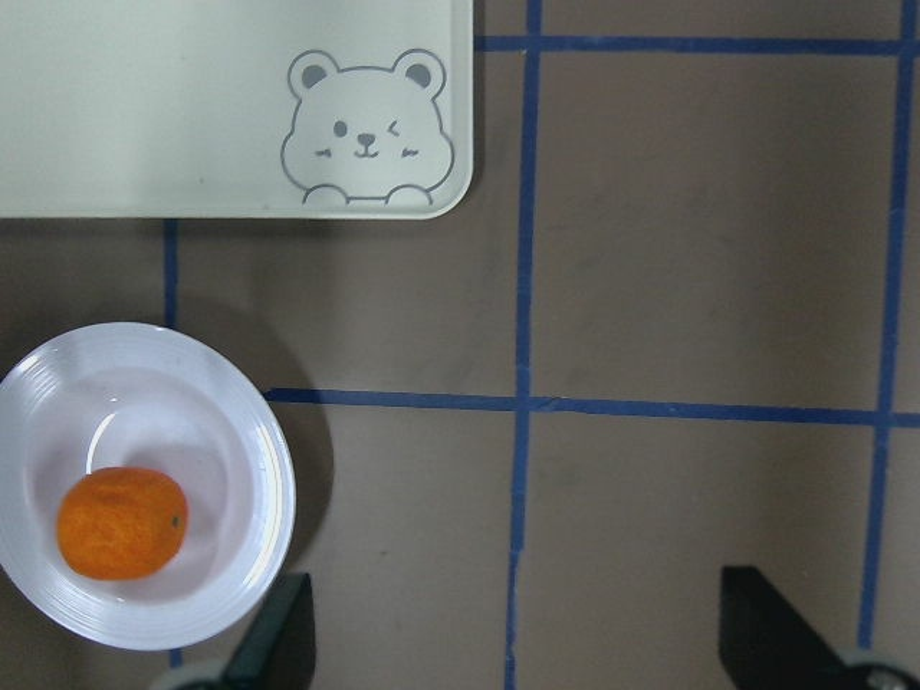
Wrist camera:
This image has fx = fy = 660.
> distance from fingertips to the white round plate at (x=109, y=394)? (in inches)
15.4 inches.
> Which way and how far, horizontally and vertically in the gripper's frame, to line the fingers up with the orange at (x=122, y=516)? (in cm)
Move 22.2 centimetres left and 7.0 centimetres down.
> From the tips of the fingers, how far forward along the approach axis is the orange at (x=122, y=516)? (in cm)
24.3 centimetres.
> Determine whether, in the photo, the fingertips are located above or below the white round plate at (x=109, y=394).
In the photo, the fingertips are below the white round plate at (x=109, y=394).
